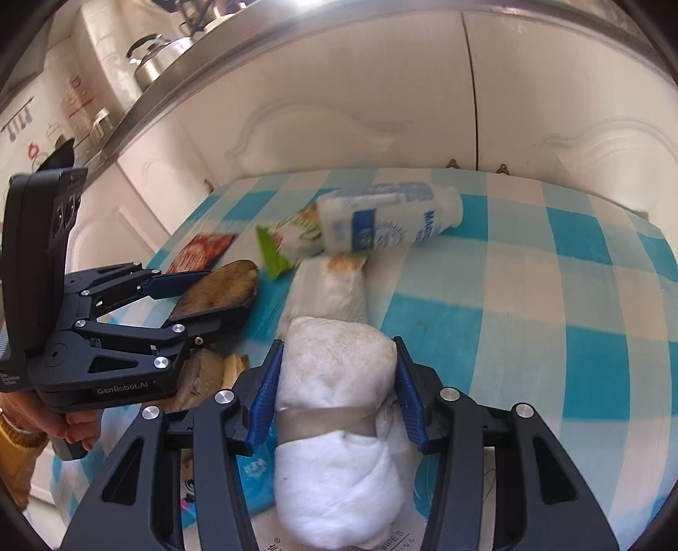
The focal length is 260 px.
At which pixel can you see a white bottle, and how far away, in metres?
(382, 221), 0.149 metres

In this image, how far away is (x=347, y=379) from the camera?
83mm

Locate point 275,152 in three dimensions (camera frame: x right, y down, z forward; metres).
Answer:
(-0.085, -0.167, 0.305)

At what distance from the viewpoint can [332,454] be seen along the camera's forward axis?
6.8 cm

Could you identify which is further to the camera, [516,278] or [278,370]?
[516,278]

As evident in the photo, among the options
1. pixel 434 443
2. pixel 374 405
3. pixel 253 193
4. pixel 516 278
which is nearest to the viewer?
pixel 434 443

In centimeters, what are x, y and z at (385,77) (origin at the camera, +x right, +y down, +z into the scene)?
(4.0, -18.4, 18.1)

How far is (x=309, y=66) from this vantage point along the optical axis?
7.60 inches

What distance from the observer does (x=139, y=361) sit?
85mm

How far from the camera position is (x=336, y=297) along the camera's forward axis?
0.456 feet

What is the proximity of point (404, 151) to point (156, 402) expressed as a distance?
0.290m

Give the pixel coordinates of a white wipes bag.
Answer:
[406, 525]

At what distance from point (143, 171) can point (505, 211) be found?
715mm

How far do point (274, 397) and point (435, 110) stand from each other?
0.820ft

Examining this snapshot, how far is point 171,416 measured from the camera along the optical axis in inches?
2.49

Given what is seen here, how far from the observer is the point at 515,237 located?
157 mm

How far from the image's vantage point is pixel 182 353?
4.29 inches

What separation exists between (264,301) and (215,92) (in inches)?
11.38

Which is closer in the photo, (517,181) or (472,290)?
(472,290)
